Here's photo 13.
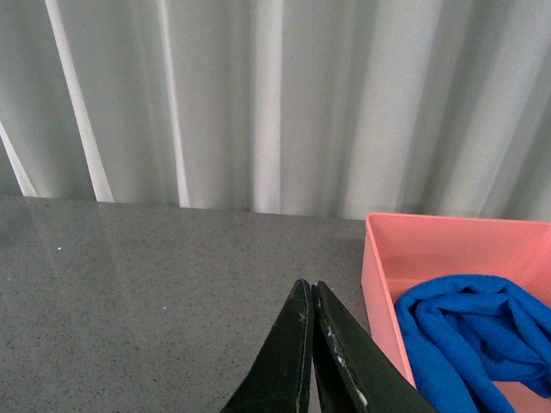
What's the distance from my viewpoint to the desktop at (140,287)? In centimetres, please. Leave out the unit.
49.7

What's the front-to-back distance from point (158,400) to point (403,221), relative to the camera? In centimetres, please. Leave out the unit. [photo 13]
12.5

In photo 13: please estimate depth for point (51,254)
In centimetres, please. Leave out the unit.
55.3

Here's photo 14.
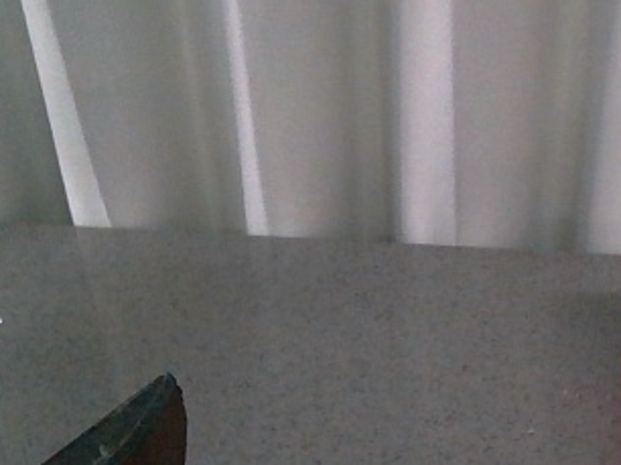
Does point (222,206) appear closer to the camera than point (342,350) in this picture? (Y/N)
N

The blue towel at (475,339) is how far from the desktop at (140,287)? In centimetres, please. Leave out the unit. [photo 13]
41.0

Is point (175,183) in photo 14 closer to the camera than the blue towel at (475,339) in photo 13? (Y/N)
N

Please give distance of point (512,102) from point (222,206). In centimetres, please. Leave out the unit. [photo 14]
28.5

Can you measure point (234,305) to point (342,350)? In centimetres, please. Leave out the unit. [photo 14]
10.4

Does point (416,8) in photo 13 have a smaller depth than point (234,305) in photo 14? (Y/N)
Y

